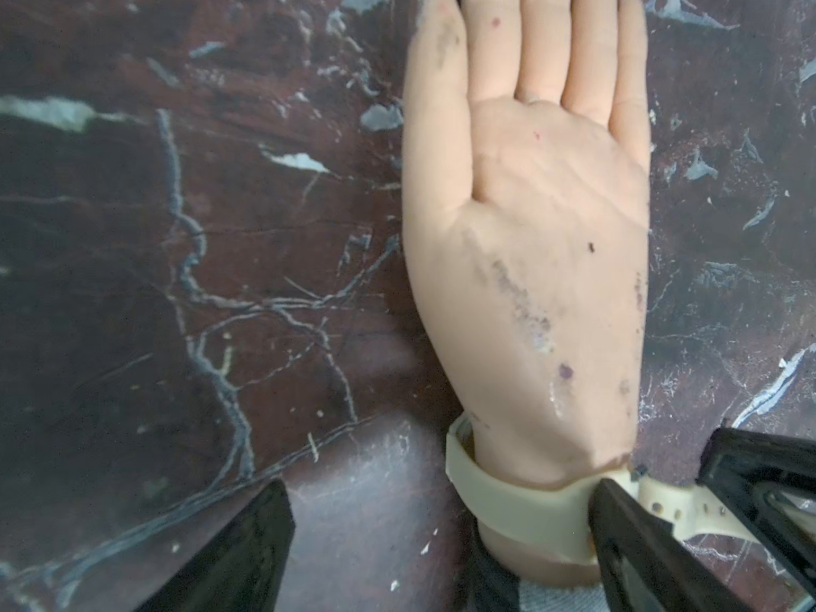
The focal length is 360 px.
The beige strap at (541, 518) is to the right of the end effector, true? Return JSON.
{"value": true}
What depth does the camera see the beige strap at (541, 518) at in m? Roughly is fine. Return JSON.
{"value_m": 0.09}
